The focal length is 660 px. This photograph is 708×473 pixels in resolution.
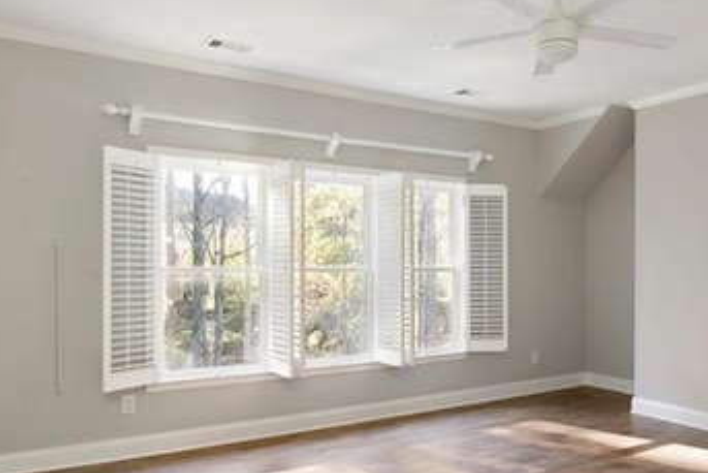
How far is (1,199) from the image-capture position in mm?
4205

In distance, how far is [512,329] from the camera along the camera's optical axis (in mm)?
6269

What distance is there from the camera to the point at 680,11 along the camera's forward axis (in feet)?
11.7

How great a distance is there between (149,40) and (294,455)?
288 centimetres

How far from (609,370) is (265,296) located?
3.71m

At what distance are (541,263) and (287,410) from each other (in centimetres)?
300

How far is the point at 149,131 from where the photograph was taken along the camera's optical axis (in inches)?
184

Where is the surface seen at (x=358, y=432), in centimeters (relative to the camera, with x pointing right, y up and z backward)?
(4, -152, -500)

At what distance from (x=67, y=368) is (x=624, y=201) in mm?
5160

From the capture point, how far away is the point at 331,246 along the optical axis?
549cm

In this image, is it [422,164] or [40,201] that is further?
[422,164]

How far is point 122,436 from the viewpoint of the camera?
14.6 feet

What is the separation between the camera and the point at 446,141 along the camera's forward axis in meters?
5.99

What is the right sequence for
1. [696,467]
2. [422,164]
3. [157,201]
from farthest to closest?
[422,164] → [157,201] → [696,467]

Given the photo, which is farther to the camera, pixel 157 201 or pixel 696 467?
pixel 157 201

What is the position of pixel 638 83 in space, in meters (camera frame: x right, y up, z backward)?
(2.23, 1.19, -5.01)

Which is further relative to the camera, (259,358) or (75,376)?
(259,358)

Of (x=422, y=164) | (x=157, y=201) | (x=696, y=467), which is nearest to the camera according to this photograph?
(x=696, y=467)

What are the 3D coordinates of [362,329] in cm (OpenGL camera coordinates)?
(8, -80, -562)

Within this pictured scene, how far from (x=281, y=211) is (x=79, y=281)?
1492mm

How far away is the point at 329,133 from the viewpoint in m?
5.36

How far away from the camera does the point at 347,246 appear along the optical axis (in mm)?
5594

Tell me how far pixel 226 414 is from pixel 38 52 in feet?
8.80
